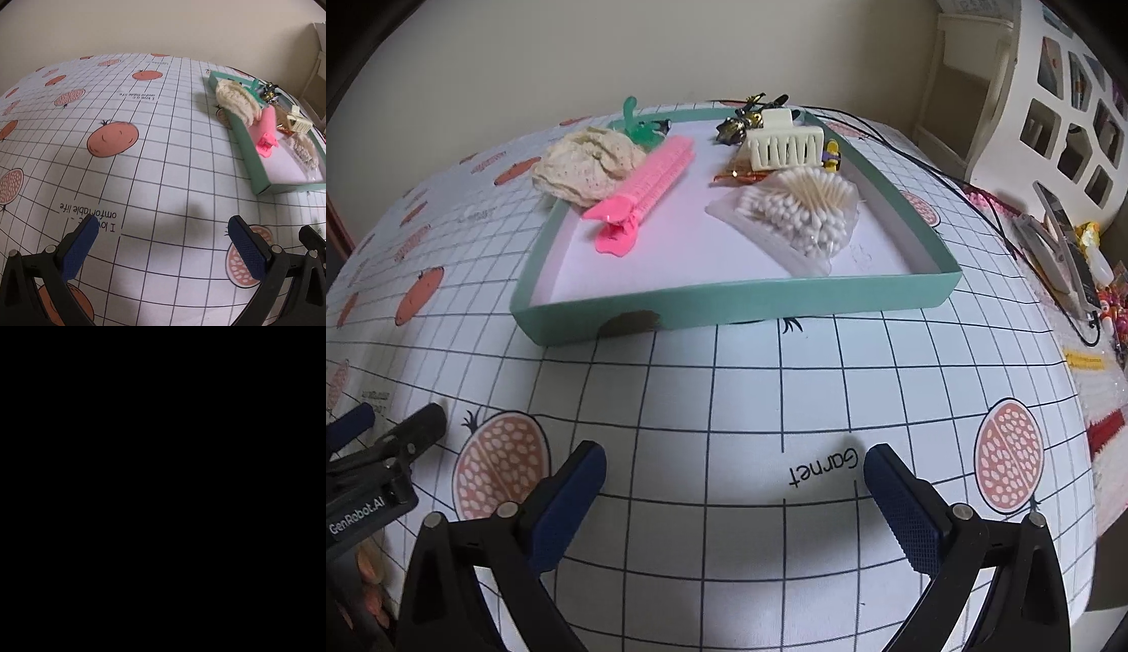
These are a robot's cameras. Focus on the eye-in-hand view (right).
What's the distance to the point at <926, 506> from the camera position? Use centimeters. 6.0 cm.
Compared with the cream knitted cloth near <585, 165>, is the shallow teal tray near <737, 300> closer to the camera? Yes.
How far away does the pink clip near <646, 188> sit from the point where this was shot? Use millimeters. 173 mm.
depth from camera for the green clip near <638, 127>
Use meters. 0.210 m.
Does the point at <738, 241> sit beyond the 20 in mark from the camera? No.
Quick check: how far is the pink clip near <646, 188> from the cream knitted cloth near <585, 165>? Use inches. 2.0 in.
